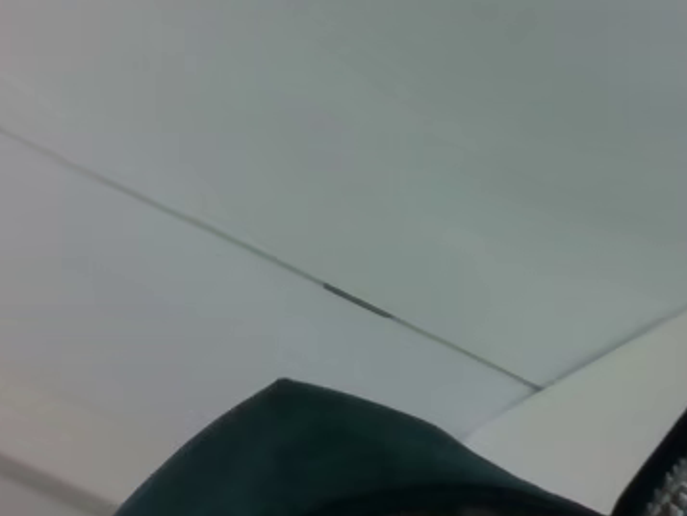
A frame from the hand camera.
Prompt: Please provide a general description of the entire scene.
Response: The view is dominated by large, pale, plain panels separated by thin seams, one of which has a short dark segment. A dark green shape with a pointed top rises from the bottom edge. A black object with a grey textured area is partly visible in the lower right corner.

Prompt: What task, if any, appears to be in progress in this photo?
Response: No particular task is evident from this view.

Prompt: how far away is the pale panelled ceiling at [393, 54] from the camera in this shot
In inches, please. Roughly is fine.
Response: 17 inches

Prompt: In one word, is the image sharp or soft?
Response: Soft

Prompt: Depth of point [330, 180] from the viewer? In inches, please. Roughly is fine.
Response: 20 inches

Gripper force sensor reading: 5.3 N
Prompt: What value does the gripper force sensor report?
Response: 5.3 N

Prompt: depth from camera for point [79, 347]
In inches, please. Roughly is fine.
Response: 33 inches

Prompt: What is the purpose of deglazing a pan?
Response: Deglazing uses liquid to loosen the browned bits from a pan so that they can flavour a sauce.

